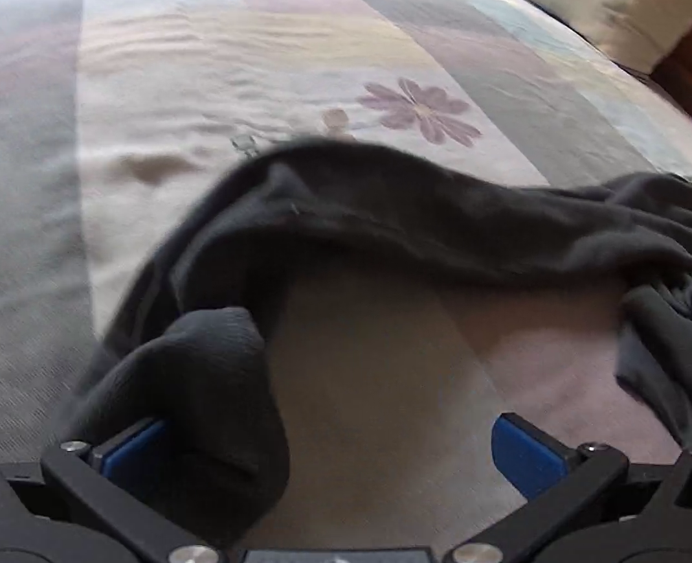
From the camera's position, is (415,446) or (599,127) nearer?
(415,446)

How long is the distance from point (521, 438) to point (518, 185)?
0.283 m

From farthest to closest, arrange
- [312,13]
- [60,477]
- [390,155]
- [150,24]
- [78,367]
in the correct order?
[312,13], [150,24], [390,155], [78,367], [60,477]

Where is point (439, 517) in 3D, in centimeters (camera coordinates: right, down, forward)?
(3.9, 9.6, 17.9)

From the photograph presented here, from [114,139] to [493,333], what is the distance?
25.2 cm

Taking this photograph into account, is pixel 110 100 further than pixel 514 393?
Yes

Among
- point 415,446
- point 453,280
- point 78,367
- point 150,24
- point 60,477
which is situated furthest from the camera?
point 150,24

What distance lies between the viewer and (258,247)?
18.5 centimetres

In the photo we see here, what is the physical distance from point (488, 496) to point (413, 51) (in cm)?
44.3

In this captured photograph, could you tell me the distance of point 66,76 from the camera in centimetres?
30.0

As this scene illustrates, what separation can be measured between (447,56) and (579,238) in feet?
0.993

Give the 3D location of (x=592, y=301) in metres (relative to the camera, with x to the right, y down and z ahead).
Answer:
(0.164, 0.012, 0.291)

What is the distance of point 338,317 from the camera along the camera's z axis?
22.9 cm

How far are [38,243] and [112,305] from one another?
5.8 cm

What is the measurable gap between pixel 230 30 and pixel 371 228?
317mm

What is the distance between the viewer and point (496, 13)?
0.721 meters

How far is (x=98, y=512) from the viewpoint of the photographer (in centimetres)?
6.5

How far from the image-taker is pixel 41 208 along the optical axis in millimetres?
218

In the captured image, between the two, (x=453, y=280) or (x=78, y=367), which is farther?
(x=453, y=280)

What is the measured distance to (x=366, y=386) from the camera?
0.687ft

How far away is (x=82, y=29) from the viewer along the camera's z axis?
355 millimetres

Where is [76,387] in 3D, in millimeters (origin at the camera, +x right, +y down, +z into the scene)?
(-108, 42, 168)

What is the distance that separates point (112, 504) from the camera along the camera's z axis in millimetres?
69
